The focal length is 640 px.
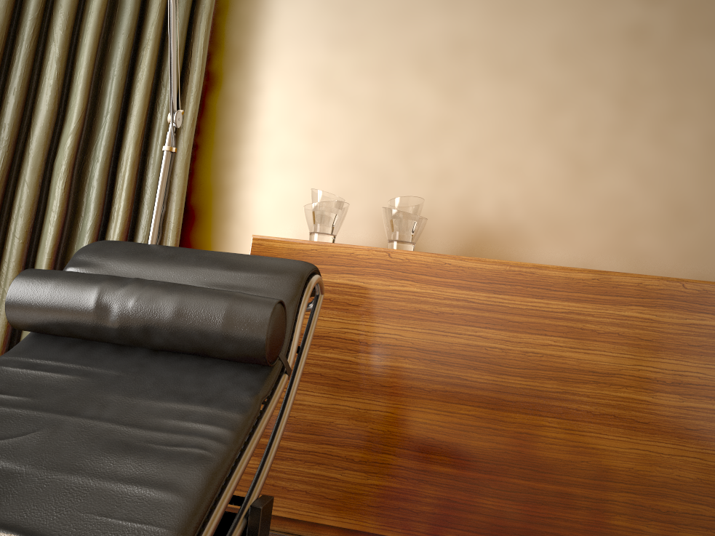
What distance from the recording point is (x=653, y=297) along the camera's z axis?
6.01 feet

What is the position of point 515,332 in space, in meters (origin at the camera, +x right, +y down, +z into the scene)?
(0.46, 0.18, 1.88)

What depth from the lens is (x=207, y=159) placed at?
8.38ft

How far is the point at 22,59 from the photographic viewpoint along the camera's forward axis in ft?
6.67

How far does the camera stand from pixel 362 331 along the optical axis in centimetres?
195

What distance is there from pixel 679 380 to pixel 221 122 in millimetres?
1854

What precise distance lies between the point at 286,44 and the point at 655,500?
2024mm

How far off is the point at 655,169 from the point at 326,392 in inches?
55.3

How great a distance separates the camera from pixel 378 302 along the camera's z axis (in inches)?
76.9

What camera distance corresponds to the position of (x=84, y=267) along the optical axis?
1457 mm

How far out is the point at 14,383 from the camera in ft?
4.03

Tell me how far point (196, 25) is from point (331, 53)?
0.53 m

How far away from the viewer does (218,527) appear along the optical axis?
1.18m

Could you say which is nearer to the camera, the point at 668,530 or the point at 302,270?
the point at 302,270

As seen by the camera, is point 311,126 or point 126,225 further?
point 311,126

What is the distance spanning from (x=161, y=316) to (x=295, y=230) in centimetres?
126

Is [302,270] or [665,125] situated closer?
[302,270]

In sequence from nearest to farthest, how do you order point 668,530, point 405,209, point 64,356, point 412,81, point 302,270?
point 64,356 → point 302,270 → point 668,530 → point 405,209 → point 412,81

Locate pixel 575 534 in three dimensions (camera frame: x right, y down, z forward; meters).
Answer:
(0.59, 0.72, 1.81)

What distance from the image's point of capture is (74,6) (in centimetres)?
211

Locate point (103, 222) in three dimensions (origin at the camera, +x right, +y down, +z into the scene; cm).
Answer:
(-89, -16, 223)

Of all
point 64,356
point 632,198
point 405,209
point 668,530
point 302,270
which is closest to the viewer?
point 64,356

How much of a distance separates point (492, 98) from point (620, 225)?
25.8 inches
